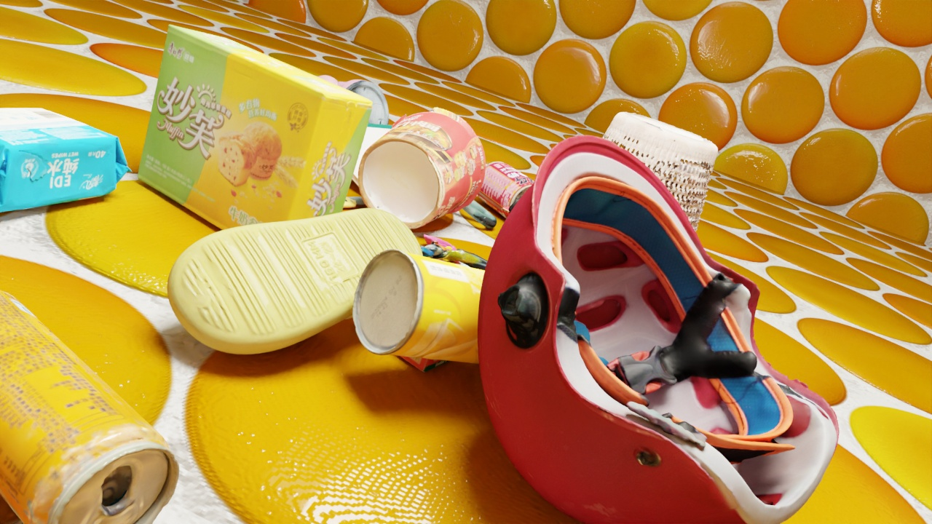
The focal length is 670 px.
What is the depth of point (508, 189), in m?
0.94
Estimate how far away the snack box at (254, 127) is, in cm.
62.9
